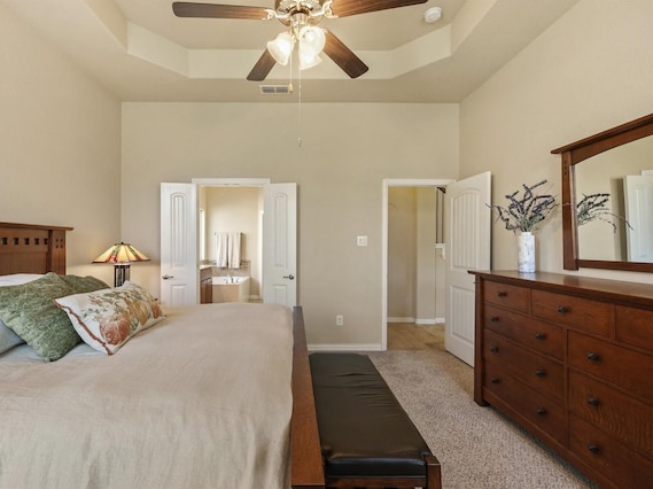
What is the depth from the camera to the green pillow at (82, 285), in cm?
182.2
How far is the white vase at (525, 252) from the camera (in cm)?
235.0
